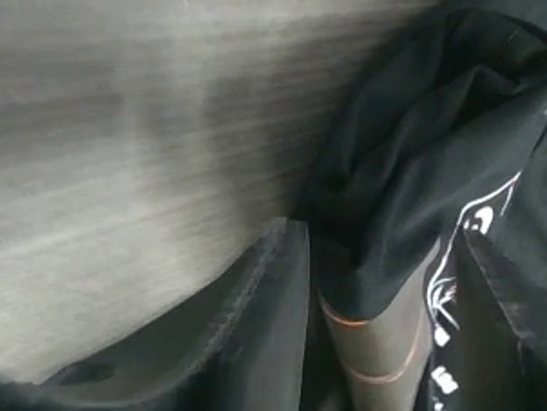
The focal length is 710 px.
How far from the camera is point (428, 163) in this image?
18.7cm

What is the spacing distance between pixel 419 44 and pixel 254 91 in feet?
0.166

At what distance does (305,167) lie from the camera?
0.702 ft

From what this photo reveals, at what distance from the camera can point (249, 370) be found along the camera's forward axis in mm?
89

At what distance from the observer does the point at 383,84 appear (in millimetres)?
193

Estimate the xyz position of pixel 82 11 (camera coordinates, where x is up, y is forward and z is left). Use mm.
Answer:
(38, 144, 37)

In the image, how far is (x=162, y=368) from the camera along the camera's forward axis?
75mm

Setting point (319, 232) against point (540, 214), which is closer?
point (319, 232)

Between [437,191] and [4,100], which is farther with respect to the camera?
[437,191]

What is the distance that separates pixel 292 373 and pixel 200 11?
0.273 feet

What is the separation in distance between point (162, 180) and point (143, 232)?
1.4 cm

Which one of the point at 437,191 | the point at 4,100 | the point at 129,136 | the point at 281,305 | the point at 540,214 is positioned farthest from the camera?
the point at 540,214

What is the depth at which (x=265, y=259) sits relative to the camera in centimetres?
11.8

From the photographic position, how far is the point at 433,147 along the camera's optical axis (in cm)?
18.8

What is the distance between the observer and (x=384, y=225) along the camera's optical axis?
0.597ft

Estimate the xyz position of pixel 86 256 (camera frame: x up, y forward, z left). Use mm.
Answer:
(-11, 173, 42)

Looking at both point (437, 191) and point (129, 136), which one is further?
point (437, 191)

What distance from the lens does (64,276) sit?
17.2 centimetres

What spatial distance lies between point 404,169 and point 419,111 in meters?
0.018

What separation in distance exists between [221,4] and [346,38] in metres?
0.048

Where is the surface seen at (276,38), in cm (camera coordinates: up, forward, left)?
(4.3, 18.2, -0.1)

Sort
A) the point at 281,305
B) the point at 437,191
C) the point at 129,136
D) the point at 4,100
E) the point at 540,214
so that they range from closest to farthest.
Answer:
the point at 281,305, the point at 4,100, the point at 129,136, the point at 437,191, the point at 540,214

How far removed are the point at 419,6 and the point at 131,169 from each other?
105mm
